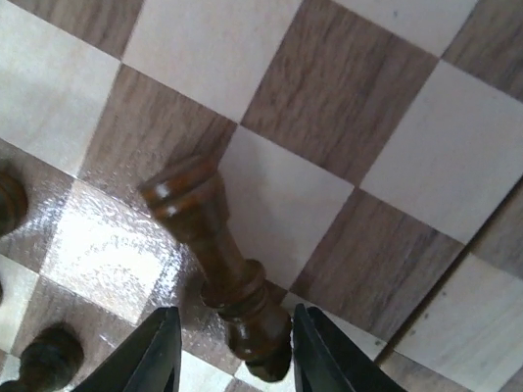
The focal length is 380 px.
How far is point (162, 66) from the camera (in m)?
0.084
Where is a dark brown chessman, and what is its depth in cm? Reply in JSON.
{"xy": [185, 197], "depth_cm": 7.8}
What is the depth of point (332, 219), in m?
0.088
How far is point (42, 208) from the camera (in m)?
0.098
